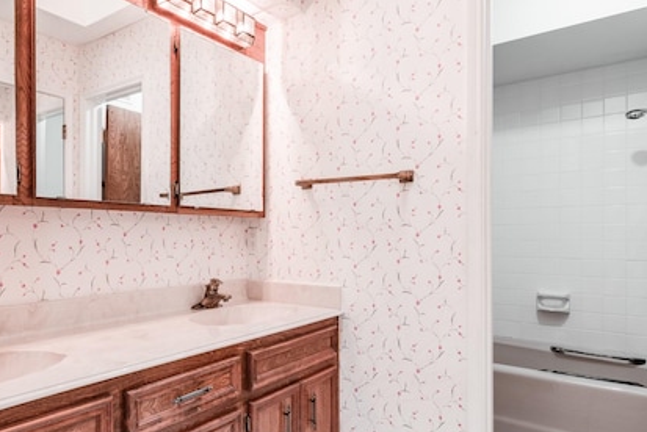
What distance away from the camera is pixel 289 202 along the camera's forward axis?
2253mm

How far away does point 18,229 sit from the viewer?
139cm

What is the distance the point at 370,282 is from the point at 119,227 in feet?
3.53

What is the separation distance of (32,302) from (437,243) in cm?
150

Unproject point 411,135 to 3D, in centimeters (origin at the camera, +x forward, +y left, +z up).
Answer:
(193, -34, 32)

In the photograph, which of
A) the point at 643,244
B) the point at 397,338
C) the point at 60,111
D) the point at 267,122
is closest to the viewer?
the point at 60,111

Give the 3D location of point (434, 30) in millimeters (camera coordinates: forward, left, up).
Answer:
(1886, -419, 721)

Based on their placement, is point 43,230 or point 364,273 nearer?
point 43,230

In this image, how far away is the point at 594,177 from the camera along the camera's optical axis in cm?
322

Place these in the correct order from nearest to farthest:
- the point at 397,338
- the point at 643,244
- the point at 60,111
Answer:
1. the point at 60,111
2. the point at 397,338
3. the point at 643,244

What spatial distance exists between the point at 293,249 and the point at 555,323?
6.86ft

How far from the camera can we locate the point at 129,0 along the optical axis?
1662mm

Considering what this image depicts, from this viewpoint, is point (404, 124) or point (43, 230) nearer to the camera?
point (43, 230)

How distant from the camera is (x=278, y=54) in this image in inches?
91.9

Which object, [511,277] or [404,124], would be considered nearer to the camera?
[404,124]

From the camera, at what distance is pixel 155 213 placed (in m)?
1.85

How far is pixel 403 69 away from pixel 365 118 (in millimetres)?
243

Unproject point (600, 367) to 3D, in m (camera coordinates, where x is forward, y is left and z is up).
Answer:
(3.07, -1.69, -0.95)

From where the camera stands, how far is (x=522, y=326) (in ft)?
11.2

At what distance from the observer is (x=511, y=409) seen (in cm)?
259

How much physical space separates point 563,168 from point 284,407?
2.60 meters

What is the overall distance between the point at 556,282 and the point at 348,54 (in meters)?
2.23

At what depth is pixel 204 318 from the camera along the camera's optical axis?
1.88 meters
